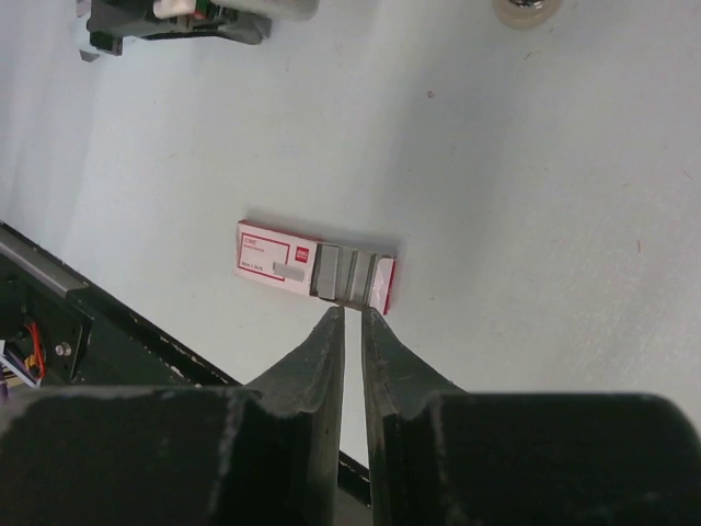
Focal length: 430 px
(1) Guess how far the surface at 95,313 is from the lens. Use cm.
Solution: 39.6 cm
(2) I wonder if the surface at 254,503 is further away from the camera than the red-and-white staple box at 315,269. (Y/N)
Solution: N
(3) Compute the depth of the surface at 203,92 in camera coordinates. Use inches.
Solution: 12.8 in
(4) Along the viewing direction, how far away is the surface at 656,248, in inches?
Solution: 8.5 in
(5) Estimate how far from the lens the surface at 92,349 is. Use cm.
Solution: 40.3 cm
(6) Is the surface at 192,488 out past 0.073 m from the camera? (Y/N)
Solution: N
